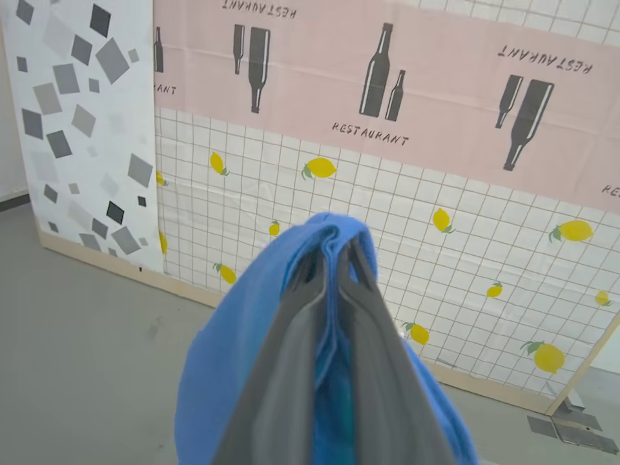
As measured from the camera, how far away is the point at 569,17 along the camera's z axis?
0.523m

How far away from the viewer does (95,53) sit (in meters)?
0.802

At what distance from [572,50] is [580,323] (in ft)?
2.064

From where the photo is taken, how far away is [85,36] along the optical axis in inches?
31.02

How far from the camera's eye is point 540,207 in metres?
0.670

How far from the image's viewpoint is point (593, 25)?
0.518 metres

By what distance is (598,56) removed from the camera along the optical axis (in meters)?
0.535

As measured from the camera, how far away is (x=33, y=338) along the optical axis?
89.1 centimetres

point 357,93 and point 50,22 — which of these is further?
point 50,22

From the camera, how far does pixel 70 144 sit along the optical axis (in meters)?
0.955

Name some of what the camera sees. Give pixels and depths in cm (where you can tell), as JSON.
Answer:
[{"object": "blue garment", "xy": [243, 336]}, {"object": "upright panel", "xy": [488, 130], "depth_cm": 63.6}]

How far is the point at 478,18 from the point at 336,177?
42.5 cm

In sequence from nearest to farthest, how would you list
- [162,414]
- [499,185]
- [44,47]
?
1. [499,185]
2. [162,414]
3. [44,47]

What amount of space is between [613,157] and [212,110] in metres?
0.894

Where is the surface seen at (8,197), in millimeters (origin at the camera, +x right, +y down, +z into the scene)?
(-1365, -156, 1402)

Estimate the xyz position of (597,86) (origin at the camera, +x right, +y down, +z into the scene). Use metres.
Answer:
(0.549, -0.280, 0.555)

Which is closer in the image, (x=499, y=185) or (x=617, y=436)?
(x=499, y=185)

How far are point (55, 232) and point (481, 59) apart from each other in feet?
4.709
